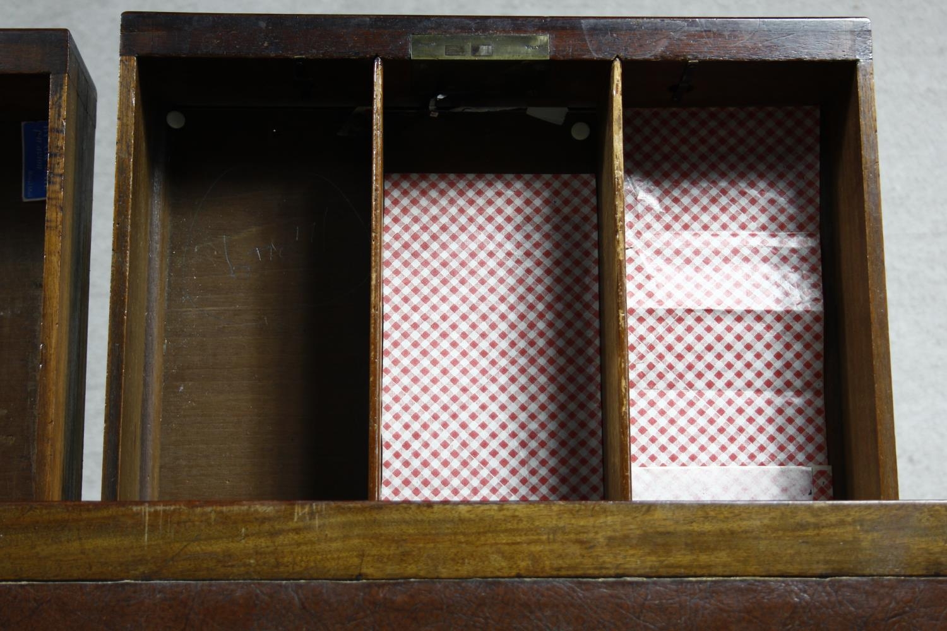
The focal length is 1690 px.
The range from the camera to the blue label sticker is 116.9cm.
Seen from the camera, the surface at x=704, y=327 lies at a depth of 113.5cm.
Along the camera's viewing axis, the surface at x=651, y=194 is 115.1cm out.
